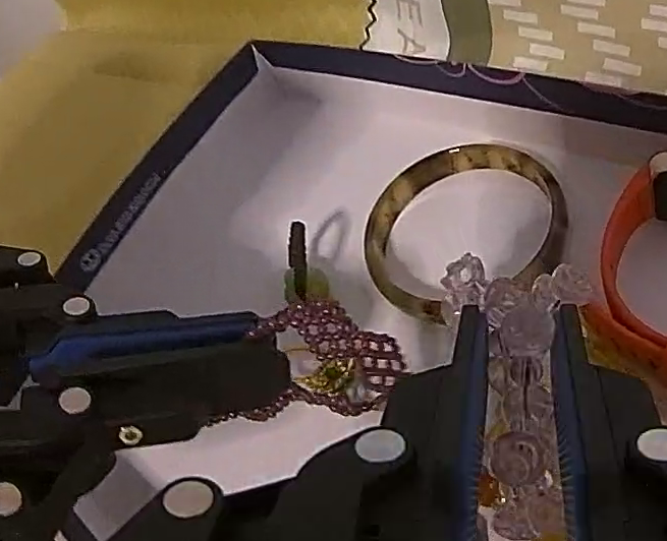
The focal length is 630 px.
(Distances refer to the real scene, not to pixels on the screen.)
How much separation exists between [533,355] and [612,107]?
8.3cm

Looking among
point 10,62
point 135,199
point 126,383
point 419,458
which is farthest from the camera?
point 10,62

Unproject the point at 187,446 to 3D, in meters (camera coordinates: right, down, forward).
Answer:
(-0.049, 0.057, 0.193)

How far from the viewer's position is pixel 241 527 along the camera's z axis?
0.08m

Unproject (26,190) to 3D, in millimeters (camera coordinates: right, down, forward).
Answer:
(-188, -38, 345)

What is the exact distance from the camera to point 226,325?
146 millimetres

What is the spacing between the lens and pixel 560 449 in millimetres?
84

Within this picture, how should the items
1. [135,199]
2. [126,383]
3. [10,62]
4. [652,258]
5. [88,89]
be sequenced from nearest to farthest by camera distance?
[126,383] → [652,258] → [135,199] → [88,89] → [10,62]

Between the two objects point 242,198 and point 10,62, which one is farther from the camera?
point 10,62

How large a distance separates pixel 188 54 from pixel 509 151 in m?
0.24

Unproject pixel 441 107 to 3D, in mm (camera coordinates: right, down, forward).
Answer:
(36, -55, 205)

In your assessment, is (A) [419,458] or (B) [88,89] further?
(B) [88,89]

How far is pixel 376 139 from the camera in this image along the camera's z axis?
0.22 meters

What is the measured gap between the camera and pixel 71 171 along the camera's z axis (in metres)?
0.33

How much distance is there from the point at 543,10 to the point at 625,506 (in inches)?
8.52

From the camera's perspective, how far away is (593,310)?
140mm

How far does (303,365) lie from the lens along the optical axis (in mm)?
146

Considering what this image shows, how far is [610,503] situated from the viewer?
0.07 metres

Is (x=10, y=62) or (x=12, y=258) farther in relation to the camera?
(x=10, y=62)

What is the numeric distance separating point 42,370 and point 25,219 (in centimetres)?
23.3

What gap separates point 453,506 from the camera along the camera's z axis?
0.254 feet

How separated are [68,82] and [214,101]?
22.5 centimetres

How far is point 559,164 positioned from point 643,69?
8.1cm
